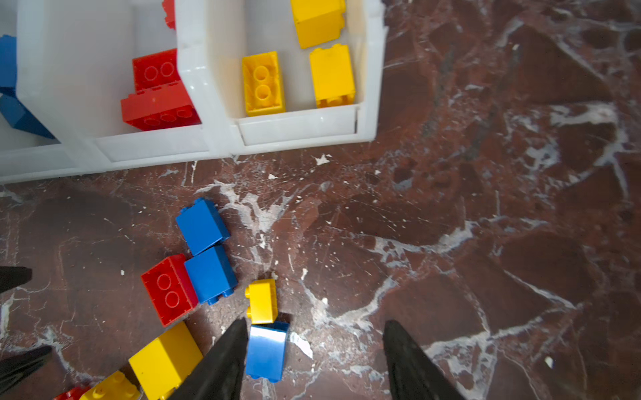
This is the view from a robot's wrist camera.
> Looking at the gripper camera image, is the small blue brick located at column 212, row 277 narrower than 2 in?
Yes.
> Given the small yellow brick located at column 332, row 77, is the small blue brick located at column 212, row 277 left or right of it in the image?
left
> Tell me whether the small blue brick located at column 212, row 277 needs to go down or up in the image to reach the small yellow brick located at column 332, row 77.
up
